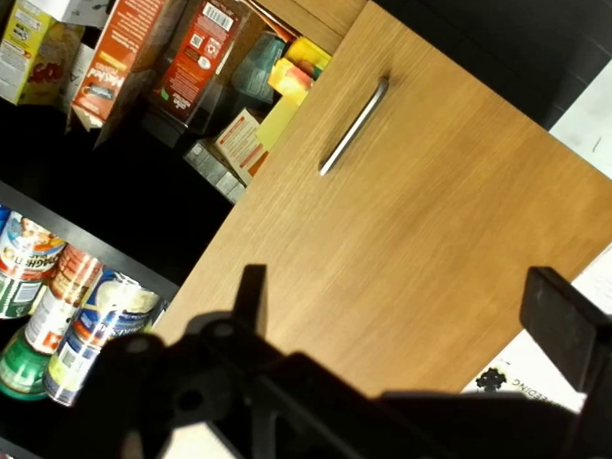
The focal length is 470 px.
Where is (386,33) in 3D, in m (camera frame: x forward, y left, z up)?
(0.406, -0.070, 0.170)

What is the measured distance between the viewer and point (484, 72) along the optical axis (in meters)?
0.69

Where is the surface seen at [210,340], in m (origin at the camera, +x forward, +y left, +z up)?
(0.108, 0.022, -0.026)

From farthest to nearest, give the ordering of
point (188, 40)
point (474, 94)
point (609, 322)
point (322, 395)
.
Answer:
point (188, 40) > point (474, 94) > point (609, 322) > point (322, 395)

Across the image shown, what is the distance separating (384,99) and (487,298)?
9.20 inches

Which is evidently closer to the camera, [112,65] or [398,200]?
[398,200]

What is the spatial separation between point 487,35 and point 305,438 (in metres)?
0.73

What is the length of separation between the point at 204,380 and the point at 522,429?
6.8cm

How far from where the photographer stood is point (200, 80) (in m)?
0.59

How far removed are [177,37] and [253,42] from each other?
9.7cm

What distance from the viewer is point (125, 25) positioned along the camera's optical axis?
1.683 ft

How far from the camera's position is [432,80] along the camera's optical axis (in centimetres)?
41.8

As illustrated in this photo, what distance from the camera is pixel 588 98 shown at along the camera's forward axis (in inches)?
34.25

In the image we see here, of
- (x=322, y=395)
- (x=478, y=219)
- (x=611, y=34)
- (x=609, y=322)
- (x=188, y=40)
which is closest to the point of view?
(x=322, y=395)

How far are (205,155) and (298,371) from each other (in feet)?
1.82

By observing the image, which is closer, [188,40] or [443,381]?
[443,381]

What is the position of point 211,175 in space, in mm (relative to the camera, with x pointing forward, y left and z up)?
(625, 126, 72)

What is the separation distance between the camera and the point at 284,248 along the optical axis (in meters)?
0.48

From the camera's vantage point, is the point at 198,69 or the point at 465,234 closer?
the point at 465,234

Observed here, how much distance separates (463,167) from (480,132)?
0.04 m

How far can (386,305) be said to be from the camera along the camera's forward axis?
1.628ft

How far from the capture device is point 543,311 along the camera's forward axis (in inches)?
5.72

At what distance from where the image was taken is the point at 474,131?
432 millimetres
